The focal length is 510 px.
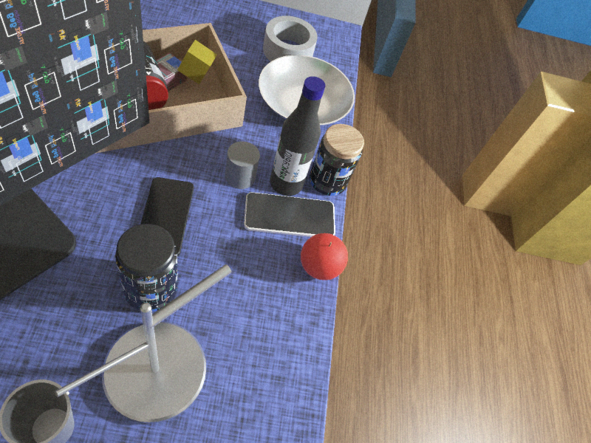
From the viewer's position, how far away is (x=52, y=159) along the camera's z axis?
0.707 m

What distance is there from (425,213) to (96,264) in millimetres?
1487

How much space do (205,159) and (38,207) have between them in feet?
0.908

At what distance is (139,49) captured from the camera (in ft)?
2.261

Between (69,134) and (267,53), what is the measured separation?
49.3cm

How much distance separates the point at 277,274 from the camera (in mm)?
801

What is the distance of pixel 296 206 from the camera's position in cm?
86.7

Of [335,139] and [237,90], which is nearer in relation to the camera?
[335,139]

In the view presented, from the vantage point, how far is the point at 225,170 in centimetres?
86.7

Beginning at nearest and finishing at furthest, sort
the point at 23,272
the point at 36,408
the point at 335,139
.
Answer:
the point at 36,408 < the point at 23,272 < the point at 335,139

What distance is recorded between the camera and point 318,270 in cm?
76.4

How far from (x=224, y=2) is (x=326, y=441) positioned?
120.6cm

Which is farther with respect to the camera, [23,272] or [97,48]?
[23,272]

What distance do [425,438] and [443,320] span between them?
0.406 metres

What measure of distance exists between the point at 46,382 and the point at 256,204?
42.6 cm

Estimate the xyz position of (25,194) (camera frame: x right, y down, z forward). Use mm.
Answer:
(-415, -41, 782)

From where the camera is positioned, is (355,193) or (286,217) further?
(355,193)

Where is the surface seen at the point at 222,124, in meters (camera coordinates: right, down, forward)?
(-0.132, -0.176, 0.925)

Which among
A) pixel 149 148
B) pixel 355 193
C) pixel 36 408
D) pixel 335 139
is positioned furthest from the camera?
pixel 355 193

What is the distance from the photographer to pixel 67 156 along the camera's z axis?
72.6cm

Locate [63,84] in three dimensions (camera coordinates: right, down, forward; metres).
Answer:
(-0.288, -0.170, 0.632)

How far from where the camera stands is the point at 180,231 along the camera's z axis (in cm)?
80.0

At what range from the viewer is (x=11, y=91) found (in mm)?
583
